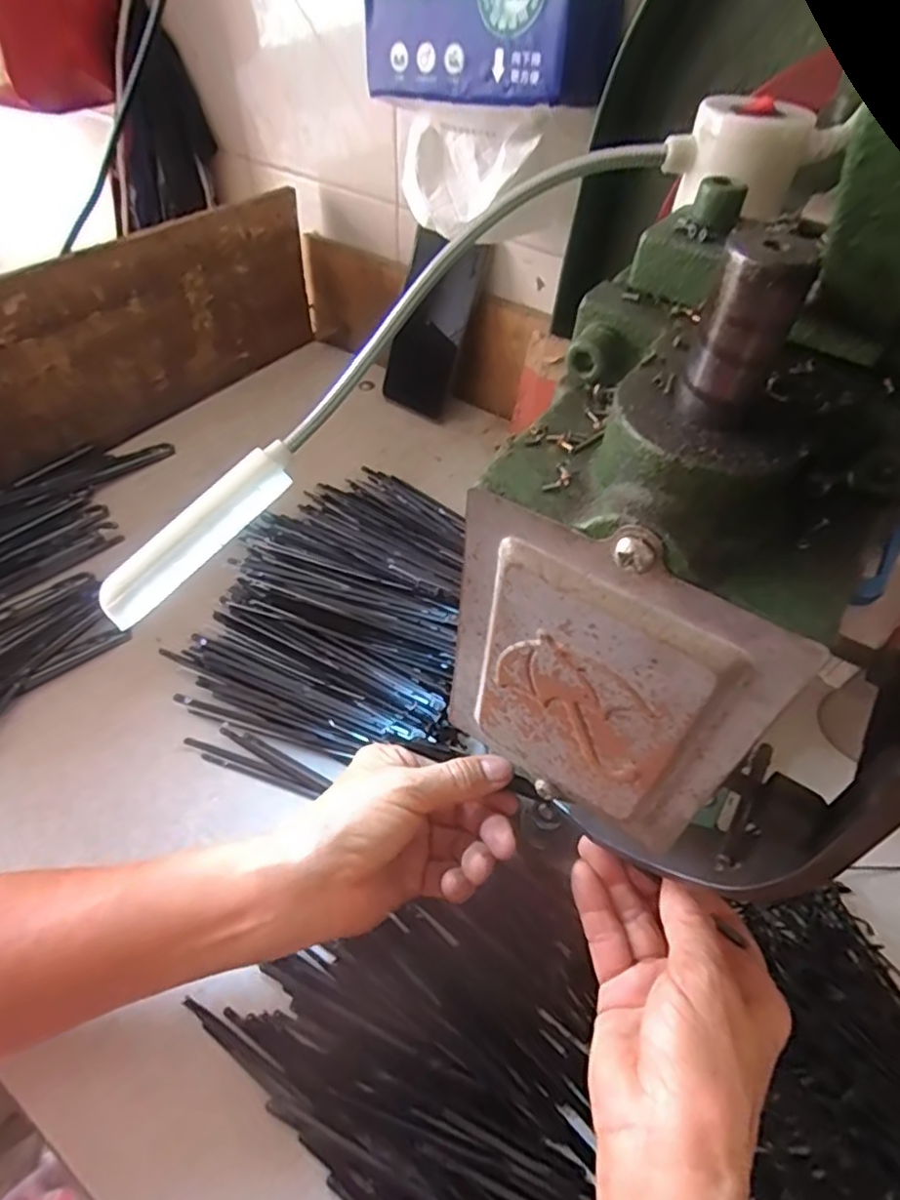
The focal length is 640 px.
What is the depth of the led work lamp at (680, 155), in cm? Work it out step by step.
Edge pixels: (107, 578), (816, 122)
Real size: about 29.5 cm
Apparent size = sqrt((816 - 107)^2 + (578 - 122)^2) = 843 px
Distance = focal length * real size / apparent size = 640 * 29.5 / 843 = 22.4 cm
